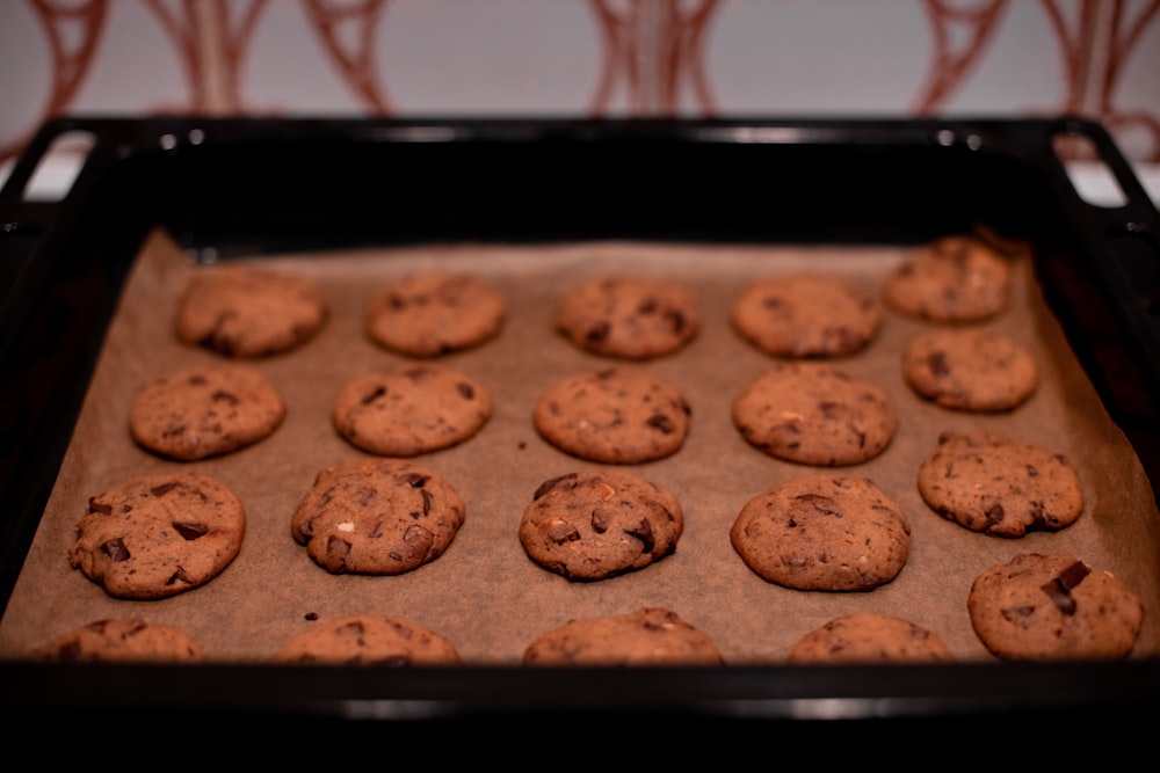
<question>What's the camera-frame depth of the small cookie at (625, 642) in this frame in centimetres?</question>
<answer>62.8 centimeters</answer>
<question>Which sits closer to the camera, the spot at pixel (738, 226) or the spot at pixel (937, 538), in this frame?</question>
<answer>the spot at pixel (937, 538)</answer>
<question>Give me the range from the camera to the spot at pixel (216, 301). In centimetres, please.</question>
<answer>80.3 centimeters</answer>
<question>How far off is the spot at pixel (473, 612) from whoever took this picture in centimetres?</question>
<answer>66.0 centimeters</answer>
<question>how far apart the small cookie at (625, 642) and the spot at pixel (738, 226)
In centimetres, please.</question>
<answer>27.8 centimeters</answer>
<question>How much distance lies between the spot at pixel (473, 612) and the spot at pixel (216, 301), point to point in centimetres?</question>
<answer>22.6 centimeters</answer>
